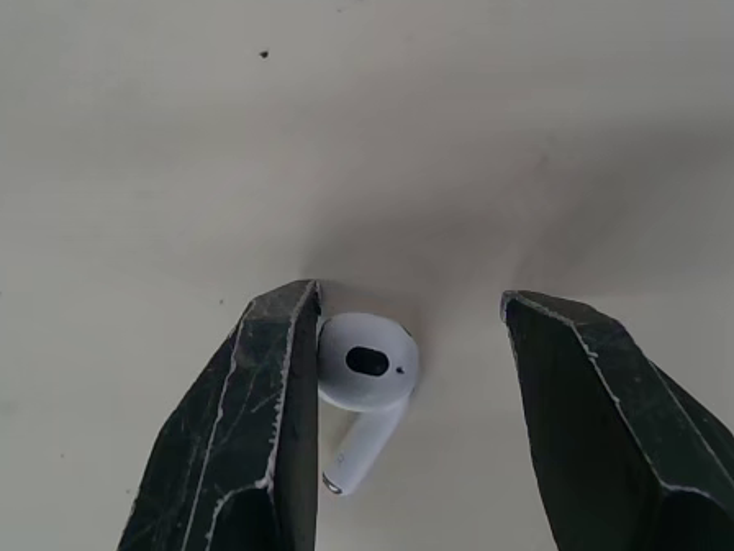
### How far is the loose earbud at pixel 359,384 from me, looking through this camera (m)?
About 0.097 m.

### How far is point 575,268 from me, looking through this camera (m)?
About 0.107 m.

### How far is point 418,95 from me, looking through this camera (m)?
About 0.101 m.

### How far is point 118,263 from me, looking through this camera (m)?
About 0.107 m.

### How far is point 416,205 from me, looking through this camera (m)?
About 0.105 m.

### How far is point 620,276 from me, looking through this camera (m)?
About 0.107 m.

